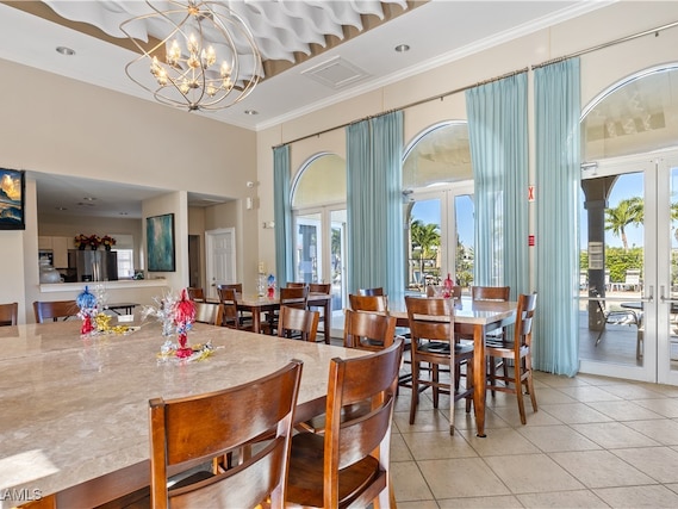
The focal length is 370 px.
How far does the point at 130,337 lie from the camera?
215 centimetres

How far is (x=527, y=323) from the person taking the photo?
2.97 m

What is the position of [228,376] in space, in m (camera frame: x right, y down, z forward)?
(-0.42, 0.46, 1.41)

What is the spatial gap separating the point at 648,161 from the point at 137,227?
12283mm

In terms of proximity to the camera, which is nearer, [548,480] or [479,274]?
[548,480]

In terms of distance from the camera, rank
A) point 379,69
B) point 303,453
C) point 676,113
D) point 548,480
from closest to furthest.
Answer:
point 303,453, point 548,480, point 676,113, point 379,69

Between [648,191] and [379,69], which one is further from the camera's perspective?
[379,69]

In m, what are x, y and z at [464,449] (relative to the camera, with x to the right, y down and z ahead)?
(0.83, 1.30, 2.48)

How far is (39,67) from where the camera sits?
4.94 m

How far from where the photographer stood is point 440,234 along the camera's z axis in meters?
5.17

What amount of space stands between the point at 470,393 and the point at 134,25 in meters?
5.20

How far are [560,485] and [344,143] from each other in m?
5.26

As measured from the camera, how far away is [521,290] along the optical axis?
13.9ft

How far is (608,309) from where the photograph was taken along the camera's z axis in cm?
398

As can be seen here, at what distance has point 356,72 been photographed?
528 centimetres

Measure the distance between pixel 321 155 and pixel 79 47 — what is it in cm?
364

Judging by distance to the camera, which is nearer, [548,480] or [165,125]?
[548,480]

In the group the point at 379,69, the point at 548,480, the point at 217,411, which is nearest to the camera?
the point at 217,411

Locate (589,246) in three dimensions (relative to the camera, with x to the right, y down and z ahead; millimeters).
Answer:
(2746, -92, 4084)

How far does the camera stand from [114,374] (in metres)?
1.43

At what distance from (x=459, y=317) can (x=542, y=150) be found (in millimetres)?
2564

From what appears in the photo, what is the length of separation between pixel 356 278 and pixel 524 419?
10.8ft

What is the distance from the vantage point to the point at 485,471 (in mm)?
2222
